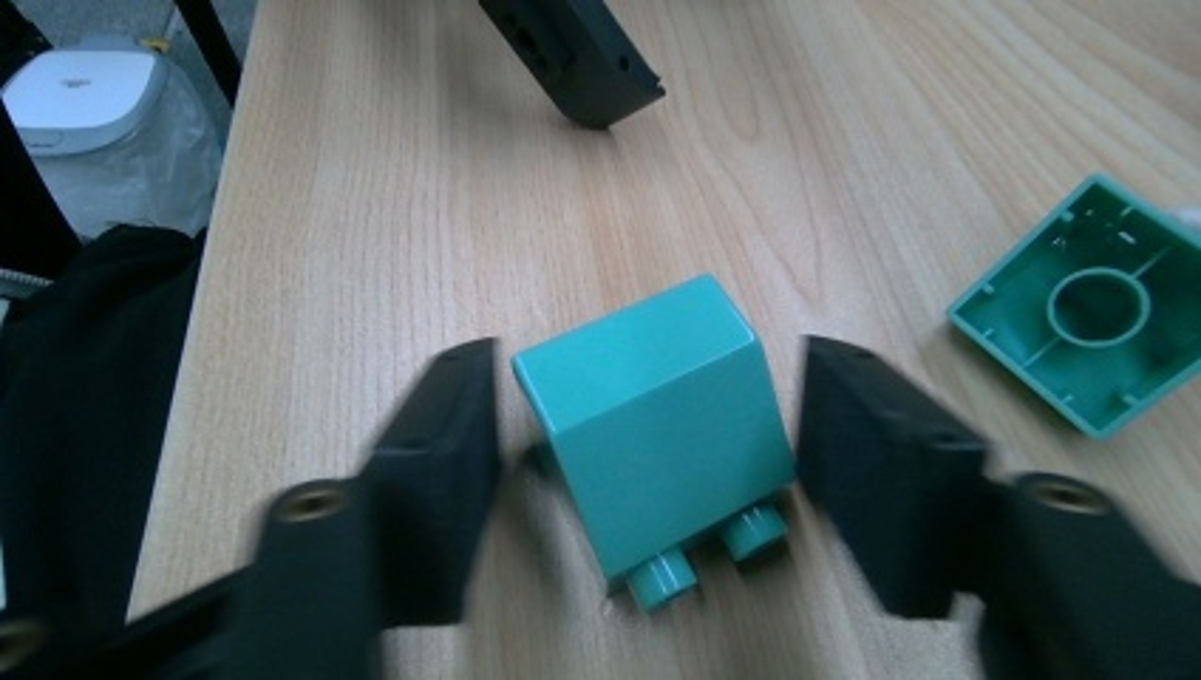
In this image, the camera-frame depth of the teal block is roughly 8.0 cm.
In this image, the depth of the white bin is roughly 74.4 cm.
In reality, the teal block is 3.1 cm wide.
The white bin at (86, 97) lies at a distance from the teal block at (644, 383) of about 96.3 cm.
